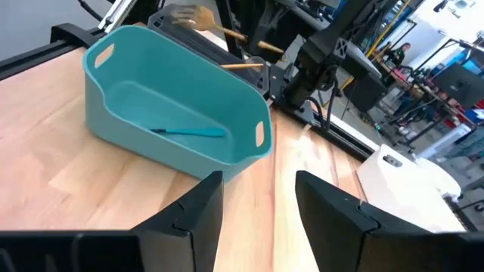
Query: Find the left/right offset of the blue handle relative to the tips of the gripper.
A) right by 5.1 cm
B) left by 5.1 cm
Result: B)
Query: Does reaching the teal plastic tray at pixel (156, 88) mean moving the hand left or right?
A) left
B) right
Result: A)
